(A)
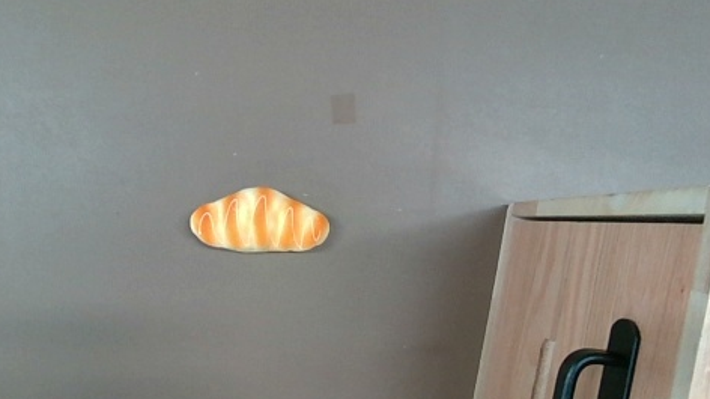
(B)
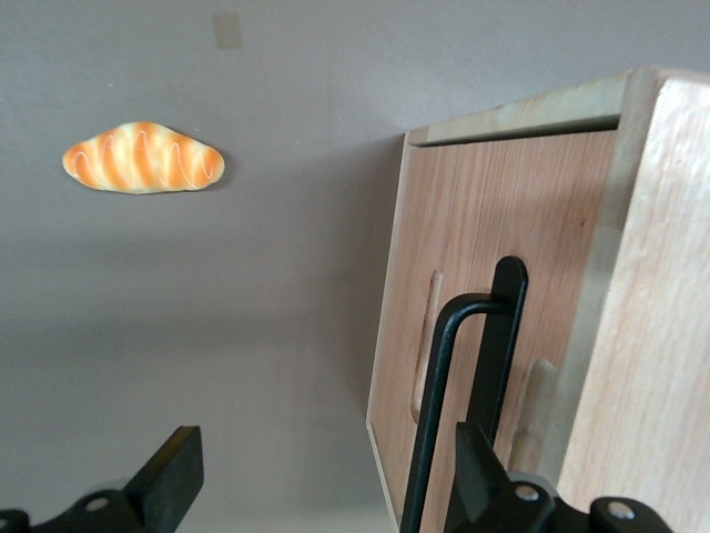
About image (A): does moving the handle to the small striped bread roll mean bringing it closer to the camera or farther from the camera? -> Farther.
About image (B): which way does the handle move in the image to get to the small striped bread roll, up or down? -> Up.
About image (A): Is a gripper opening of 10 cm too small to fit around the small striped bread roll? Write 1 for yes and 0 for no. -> 0
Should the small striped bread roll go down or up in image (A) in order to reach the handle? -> Down.
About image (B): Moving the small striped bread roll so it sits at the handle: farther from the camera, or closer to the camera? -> Closer.
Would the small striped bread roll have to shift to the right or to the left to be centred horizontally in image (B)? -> Right.
